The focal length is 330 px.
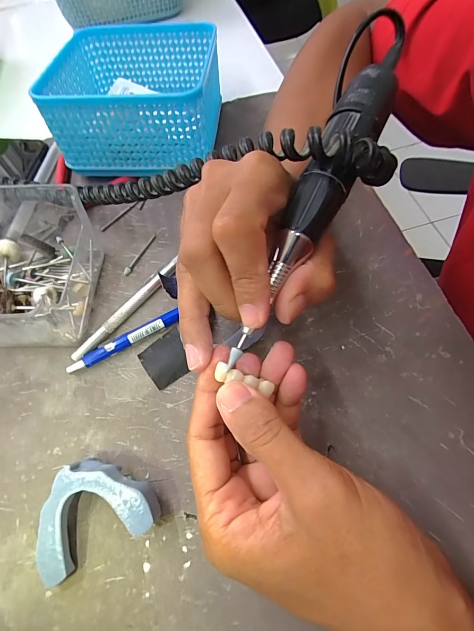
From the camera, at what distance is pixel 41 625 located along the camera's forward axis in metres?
0.166

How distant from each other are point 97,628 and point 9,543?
0.217 ft

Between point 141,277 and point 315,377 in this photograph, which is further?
point 141,277

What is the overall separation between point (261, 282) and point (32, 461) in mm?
178

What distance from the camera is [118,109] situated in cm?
24.2

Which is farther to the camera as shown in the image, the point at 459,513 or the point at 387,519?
the point at 459,513

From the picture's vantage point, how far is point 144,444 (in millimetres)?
202

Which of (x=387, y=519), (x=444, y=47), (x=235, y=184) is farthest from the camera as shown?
(x=444, y=47)

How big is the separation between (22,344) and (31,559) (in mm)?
130

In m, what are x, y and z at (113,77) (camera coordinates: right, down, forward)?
(-0.125, -0.241, 0.339)

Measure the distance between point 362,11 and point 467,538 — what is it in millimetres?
399

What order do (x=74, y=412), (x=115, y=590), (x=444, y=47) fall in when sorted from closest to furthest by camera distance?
(x=115, y=590) < (x=74, y=412) < (x=444, y=47)

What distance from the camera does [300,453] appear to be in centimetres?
12.6

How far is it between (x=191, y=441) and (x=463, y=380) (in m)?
0.173

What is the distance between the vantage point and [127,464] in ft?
0.648

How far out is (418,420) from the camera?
201 millimetres

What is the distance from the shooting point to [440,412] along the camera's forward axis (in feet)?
0.664

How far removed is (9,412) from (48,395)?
0.026 meters

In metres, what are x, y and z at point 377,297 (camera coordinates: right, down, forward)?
(0.100, -0.013, 0.239)

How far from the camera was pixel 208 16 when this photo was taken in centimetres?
43.8

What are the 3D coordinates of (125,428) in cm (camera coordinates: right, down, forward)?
(-6.9, 7.0, 20.7)

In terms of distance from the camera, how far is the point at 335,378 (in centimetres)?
21.5

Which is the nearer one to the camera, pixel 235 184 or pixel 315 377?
pixel 235 184
